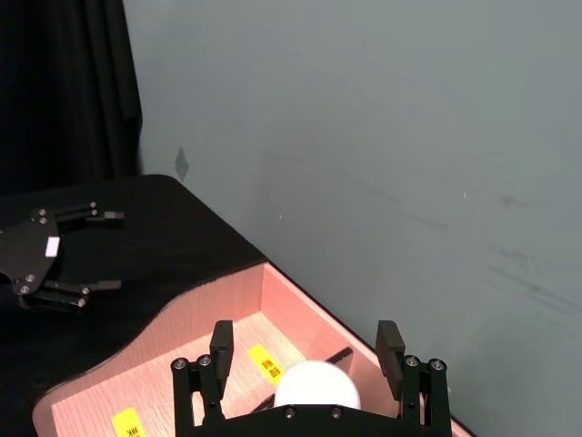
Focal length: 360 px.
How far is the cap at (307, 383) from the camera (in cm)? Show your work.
Real span ≈ 3.2 cm
Edges: (279, 383), (354, 385)
Apparent span = √((354 - 279)² + (385 - 383)²) = 75 px
Depth = focal length × real span / apparent span = 360 × 3.2 / 75 = 15.4 cm
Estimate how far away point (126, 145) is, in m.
0.910
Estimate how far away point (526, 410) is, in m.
0.303
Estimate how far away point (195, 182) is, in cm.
72.7
